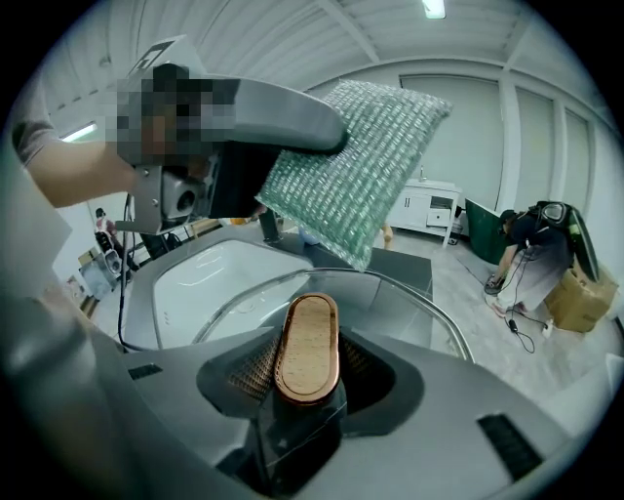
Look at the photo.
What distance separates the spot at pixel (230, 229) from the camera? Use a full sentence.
In camera coordinates, the spot at pixel (230, 229) has a depth of 24.2 in.

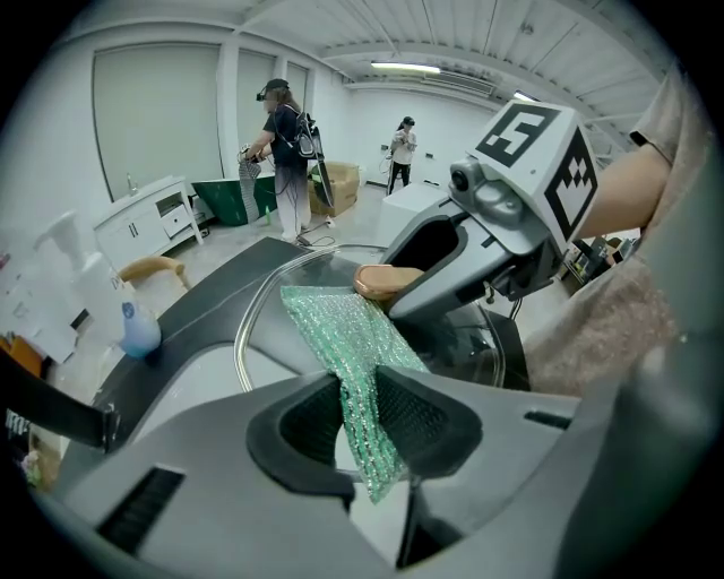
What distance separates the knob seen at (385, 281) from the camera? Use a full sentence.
In camera coordinates, the knob seen at (385, 281) has a depth of 5.7 in.

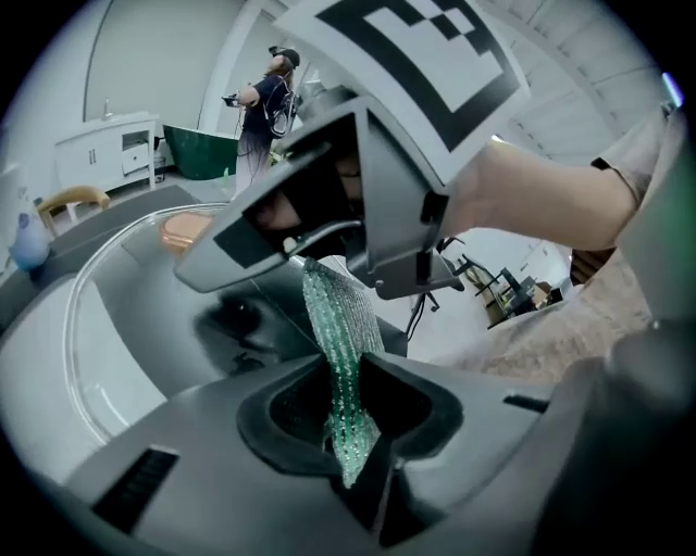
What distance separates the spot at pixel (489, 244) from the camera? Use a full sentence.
In camera coordinates, the spot at pixel (489, 244) has a depth of 142.2 in.

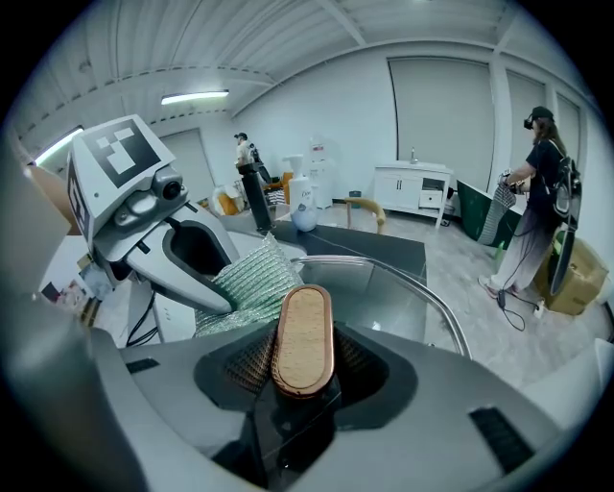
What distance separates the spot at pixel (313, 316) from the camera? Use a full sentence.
In camera coordinates, the spot at pixel (313, 316) has a depth of 3.4 in.

